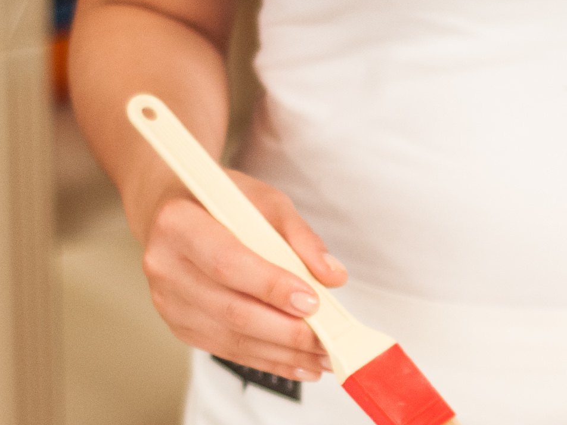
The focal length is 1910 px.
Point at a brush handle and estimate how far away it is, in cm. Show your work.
Location: (253, 232)
Edge pixels: (133, 95), (370, 362)
Size in pixels = √((370 − 133)² + (362 − 95)²) = 357 px
True size ≈ 14.3 cm
Distance = focal length × true size / size in pixels = 1910 × 14.3 / 357 = 76.5 cm
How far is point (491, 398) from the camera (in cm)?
93.2
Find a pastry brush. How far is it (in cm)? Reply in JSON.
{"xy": [355, 348], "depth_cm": 75.8}
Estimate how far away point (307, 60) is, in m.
0.933
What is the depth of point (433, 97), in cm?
90.9
